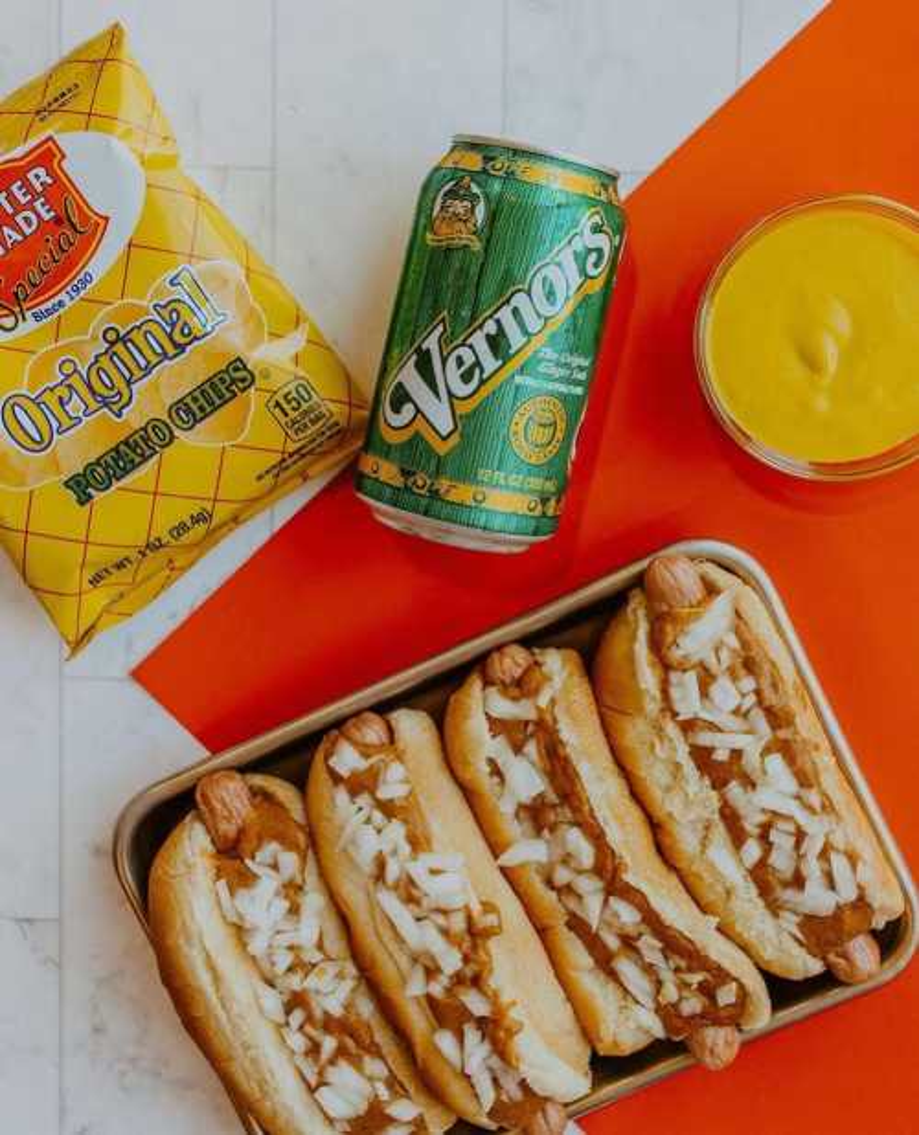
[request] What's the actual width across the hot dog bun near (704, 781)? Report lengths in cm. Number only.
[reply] 6.0
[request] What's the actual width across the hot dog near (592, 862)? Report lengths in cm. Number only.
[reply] 4.5
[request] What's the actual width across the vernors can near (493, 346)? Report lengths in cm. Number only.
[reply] 6.2
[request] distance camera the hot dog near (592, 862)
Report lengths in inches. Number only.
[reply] 25.4
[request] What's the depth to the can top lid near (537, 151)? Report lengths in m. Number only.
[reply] 0.602
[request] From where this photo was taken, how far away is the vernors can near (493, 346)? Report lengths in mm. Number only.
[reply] 617
